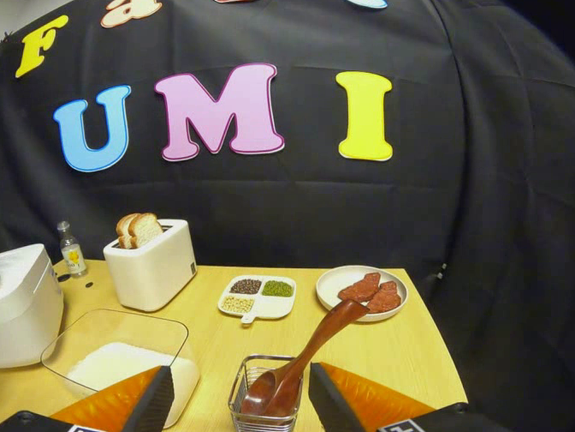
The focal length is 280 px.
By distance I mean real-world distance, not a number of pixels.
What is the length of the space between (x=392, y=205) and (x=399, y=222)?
65 mm

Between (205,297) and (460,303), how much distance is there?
0.795 metres

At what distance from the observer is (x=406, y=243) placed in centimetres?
82.3

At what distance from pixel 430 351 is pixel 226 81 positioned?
2.752ft

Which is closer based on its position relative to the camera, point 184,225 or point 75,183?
point 184,225

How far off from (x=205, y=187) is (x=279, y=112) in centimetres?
31.5

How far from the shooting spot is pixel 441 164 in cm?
76.2

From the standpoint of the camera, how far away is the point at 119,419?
0.060m

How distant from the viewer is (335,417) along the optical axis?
87 millimetres

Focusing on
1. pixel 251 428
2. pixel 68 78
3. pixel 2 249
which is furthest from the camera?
pixel 2 249

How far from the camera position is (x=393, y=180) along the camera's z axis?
2.523 feet

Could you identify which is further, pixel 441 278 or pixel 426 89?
pixel 441 278

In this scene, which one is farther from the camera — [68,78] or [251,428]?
[68,78]

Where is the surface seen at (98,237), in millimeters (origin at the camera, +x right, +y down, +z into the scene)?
(-629, 64, 766)

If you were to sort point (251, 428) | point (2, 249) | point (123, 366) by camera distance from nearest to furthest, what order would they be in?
point (251, 428)
point (123, 366)
point (2, 249)

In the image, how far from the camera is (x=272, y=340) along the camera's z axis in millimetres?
417

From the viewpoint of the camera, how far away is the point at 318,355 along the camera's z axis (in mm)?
379

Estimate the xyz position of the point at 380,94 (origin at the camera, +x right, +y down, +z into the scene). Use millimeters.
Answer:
(286, -405, 704)

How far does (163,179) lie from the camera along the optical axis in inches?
28.94

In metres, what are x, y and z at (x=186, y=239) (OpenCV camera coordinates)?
(-0.236, 0.061, 0.616)

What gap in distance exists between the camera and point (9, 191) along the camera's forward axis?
66.5cm

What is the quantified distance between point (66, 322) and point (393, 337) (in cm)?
67.4

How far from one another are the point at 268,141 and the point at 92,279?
665mm
